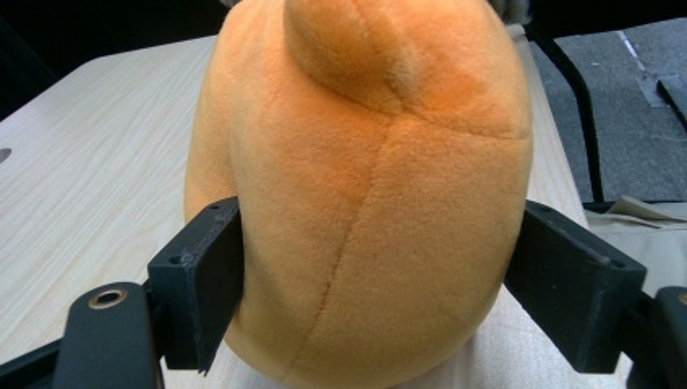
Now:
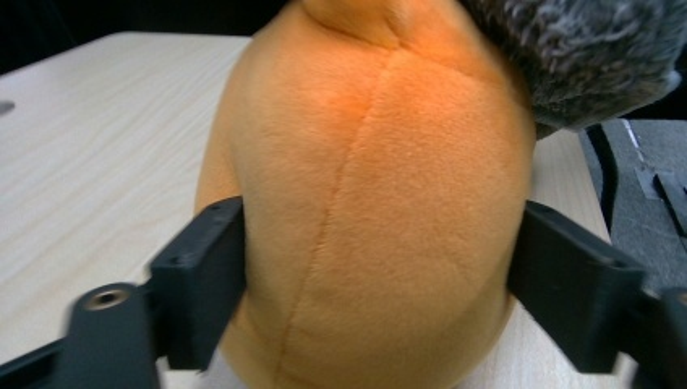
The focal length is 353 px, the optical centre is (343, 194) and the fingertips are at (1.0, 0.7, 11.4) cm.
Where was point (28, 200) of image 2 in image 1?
[41, 231]
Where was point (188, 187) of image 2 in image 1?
[177, 189]
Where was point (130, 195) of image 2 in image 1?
[127, 208]
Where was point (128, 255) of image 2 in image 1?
[134, 260]
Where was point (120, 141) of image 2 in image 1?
[111, 162]
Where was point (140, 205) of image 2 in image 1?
[137, 215]
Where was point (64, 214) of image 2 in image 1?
[74, 237]
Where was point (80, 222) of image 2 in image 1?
[88, 241]
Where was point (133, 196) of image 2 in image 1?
[130, 209]
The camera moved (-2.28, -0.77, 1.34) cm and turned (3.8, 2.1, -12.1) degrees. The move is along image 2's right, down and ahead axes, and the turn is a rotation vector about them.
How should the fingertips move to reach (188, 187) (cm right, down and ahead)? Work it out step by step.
Same point in image 1: (177, 189)
Lens distortion: small
Without the rotation = (177, 189) rotated by (-3.8, -2.1, 12.1) degrees = (164, 176)
Disparity in x = 164 − 188 = -24 px
Pixels from centre = 164 − 343 = -179 px
Depth = (focal length × move right − pixels from centre × move ahead) ÷ disparity = (353 × (-2.28) − (-179) × 1.34) ÷ (-24) = (-804.84 − (-239.86)) ÷ (-24) = -564.98 ÷ (-24) = 23.5 cm
Right of the camera = (x − centre x) × depth ÷ focal length = (188 − 343) × 23.5 ÷ 353 = -10.3 cm
Down from the camera = (y − centre y) × depth ÷ focal length = (187 − 194) × 23.5 ÷ 353 = -0.5 cm
From the fingertips = (right, down, depth) − fingertips = (-10.3, -0.5, 23.5) − (1.0, 0.7, 11.4) = (-11.3, -1.2, 12.1) cm
Would closing now pinch that exact spot? no
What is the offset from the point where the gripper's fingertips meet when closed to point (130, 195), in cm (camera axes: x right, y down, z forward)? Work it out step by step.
Same point in image 1: (127, 208)
Lens distortion: small
Without the rotation = (127, 208) rotated by (-3.8, -2.1, 12.1) degrees = (108, 184)
Disparity in x = 108 − 130 = -22 px
Pixels from centre = 108 − 343 = -235 px
Depth = (focal length × move right − pixels from centre × move ahead) ÷ disparity = (353 × (-2.28) − (-235) × 1.34) ÷ (-22) = (-804.84 − (-314.9)) ÷ (-22) = -489.94 ÷ (-22) = 22.3 cm
Right of the camera ≈ -13.6 cm
Down from the camera ≈ 0.0 cm
From the fingertips = (right, down, depth) − fingertips = (-13.6, 0.0, 22.3) − (1.0, 0.7, 11.4) = (-14.6, -0.7, 10.9) cm
Would closing now pinch that exact spot? no
